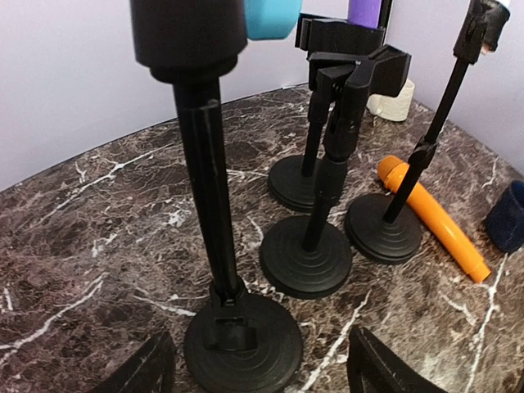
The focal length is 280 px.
Operator: can u tell if the bare black clip stand at column 304, row 251 is left or right of gripper
Robot: I'd say right.
Operator: If the hand keeps moving straight where it points, how far until the fingertips are level with the bare black clip stand at column 304, row 251? Roughly is fine.
Robot: 192 millimeters or so.
